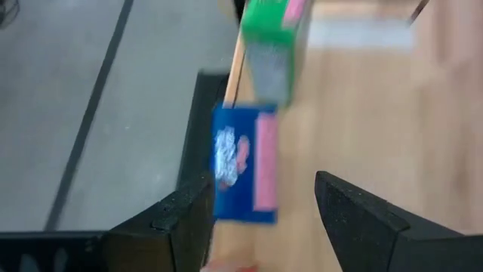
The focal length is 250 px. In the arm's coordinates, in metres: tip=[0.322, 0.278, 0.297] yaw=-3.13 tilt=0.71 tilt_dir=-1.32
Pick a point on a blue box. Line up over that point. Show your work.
Blue box: pixel (243, 163)
Going straight down, the gripper lands at: (272, 190)
Offset right in the picture ~ -0.015 m
Offset up in the picture ~ 0.015 m
Picture right, in the arm's axes = (cos(yaw), sin(yaw)) = (cos(-3.13), sin(-3.13)) = (-1.000, -0.012)
Picture up, in the arm's axes = (-sin(yaw), cos(yaw)) = (0.012, -1.000)
Move = offset right * picture right + offset up * picture up = -0.015 * (-1.000, -0.012) + 0.015 * (0.012, -1.000) = (0.015, -0.015) m
New position = tip + move = (0.322, 0.278) + (0.015, -0.015) = (0.337, 0.263) m
Distance to move = sqrt(0.015**2 + (-0.015)**2) = 0.021 m
Already lined up (within 0.02 m)? 0.021 >= 0.02, so no
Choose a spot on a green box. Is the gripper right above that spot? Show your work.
Green box: pixel (273, 45)
Going straight down, the gripper lands at: (272, 190)
Offset right in the picture ~ 0.005 m
Offset up in the picture ~ 0.107 m
Picture right, in the arm's axes = (cos(yaw), sin(yaw)) = (cos(-3.13), sin(-3.13)) = (-1.000, -0.012)
Picture up, in the arm's axes = (-sin(yaw), cos(yaw)) = (0.012, -1.000)
Move = offset right * picture right + offset up * picture up = 0.005 * (-1.000, -0.012) + 0.107 * (0.012, -1.000) = (-0.004, -0.107) m
New position = tip + move = (0.322, 0.278) + (-0.004, -0.107) = (0.318, 0.171) m
Distance to move = sqrt((-0.004)**2 + (-0.107)**2) = 0.107 m
Lined up (within 0.02 m)? 0.107 >= 0.02, so no
